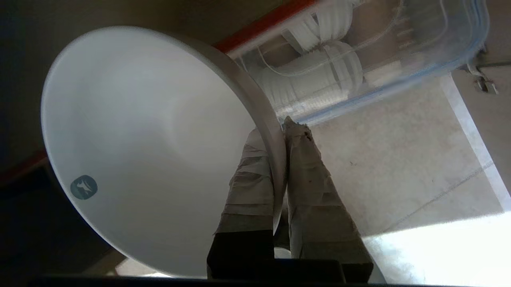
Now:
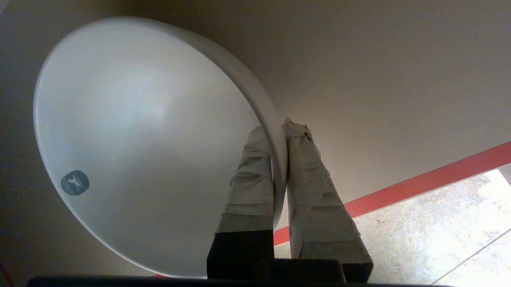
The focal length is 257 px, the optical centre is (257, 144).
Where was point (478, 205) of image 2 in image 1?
[445, 153]
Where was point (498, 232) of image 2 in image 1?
[459, 179]
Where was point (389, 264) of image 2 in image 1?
[356, 207]
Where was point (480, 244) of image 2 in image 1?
[441, 191]
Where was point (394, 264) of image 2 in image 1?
[361, 207]
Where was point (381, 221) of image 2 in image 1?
[354, 163]
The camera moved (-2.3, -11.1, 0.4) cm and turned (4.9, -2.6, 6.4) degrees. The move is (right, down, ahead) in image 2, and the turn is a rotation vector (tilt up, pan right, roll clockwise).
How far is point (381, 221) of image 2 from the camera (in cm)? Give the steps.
Same point in image 1: (354, 163)
Lens distortion: small
With the camera's turn undone = (354, 163) rotated by (-4.9, 2.6, -6.4) degrees = (371, 174)
Disparity in y = 174 - 221 = -47 px
Pixels from centre = 174 - 144 = 30 px
Depth = (focal length * move down - pixels from centre * move ahead) / disparity = (257 * (-11.1) - 30 * 0.4) / (-47) = (-2852.7 - 12) / (-47) = -2864.7 / (-47) = 61.0 cm
